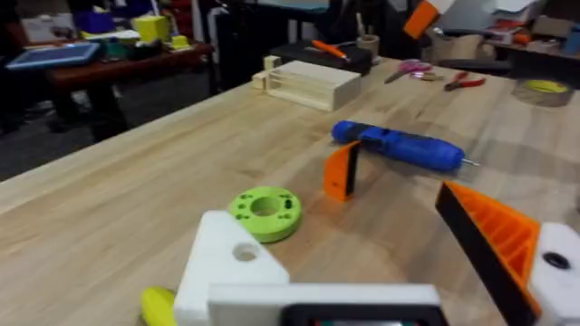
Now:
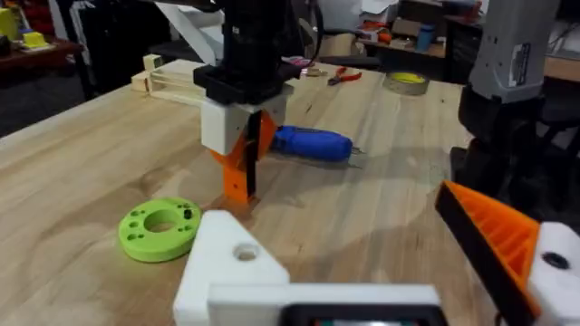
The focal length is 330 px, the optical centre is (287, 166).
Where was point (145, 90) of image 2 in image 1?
[262, 88]
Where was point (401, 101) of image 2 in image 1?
[532, 113]
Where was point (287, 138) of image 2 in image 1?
[392, 142]
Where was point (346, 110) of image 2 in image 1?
[462, 119]
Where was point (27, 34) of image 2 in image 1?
[175, 37]
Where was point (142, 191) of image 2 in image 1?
[251, 178]
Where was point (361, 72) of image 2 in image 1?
[485, 78]
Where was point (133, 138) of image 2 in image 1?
[248, 130]
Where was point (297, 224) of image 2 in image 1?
[392, 229]
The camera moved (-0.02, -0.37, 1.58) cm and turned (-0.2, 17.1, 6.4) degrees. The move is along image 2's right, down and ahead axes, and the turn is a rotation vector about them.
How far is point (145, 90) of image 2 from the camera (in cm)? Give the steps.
In image 1: (262, 88)
Lens distortion: small
Corrected for the turn = (262, 88) rotated by (0.2, -17.1, -6.4) degrees = (148, 90)
Disparity in x = 148 − 145 = 3 px, too small to triangulate
Depth ≈ 72.6 cm
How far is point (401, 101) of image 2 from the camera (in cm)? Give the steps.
In image 1: (532, 113)
Lens distortion: small
Corrected for the turn = (532, 113) rotated by (0.2, -17.1, -6.4) degrees = (398, 102)
Disparity in x = 398 − 401 = -3 px, too small to triangulate
Depth ≈ 75.4 cm
